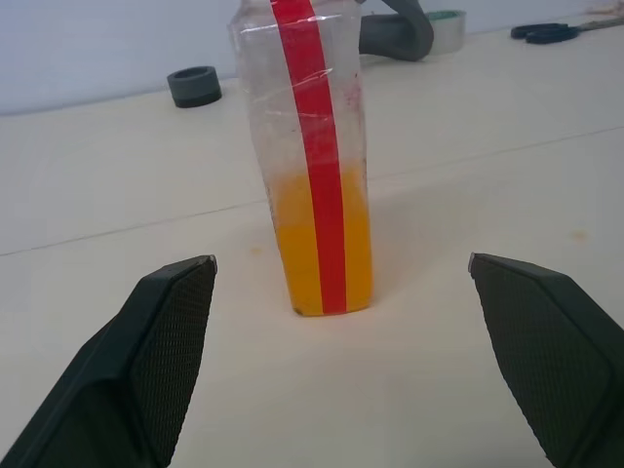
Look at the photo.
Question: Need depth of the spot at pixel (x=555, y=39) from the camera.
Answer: 20.4 in

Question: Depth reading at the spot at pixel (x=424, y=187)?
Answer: 10.6 in

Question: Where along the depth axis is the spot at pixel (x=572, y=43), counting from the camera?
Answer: 20.0 in

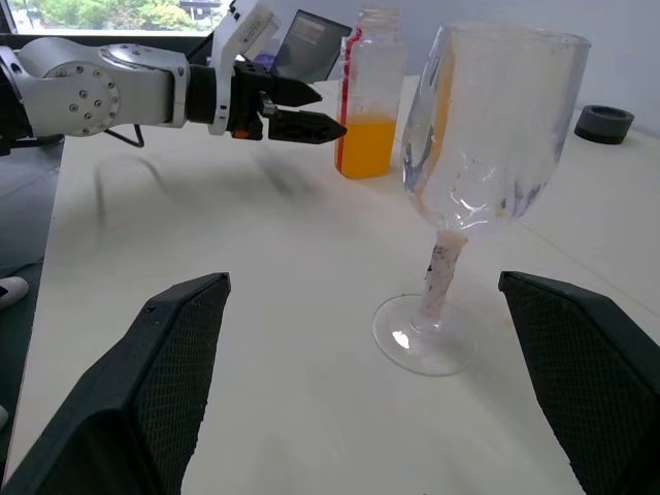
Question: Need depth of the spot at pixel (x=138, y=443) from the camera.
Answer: 2.3 in

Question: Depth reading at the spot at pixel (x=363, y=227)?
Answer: 13.9 in

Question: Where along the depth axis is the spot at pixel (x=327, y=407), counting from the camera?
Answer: 8.4 in

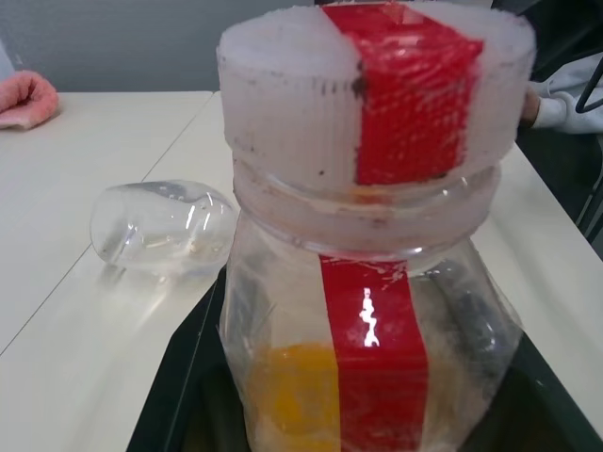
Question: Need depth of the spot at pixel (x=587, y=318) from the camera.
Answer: 9.2 in

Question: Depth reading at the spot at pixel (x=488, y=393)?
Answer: 2.5 in

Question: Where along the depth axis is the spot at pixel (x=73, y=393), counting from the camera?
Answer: 8.1 in

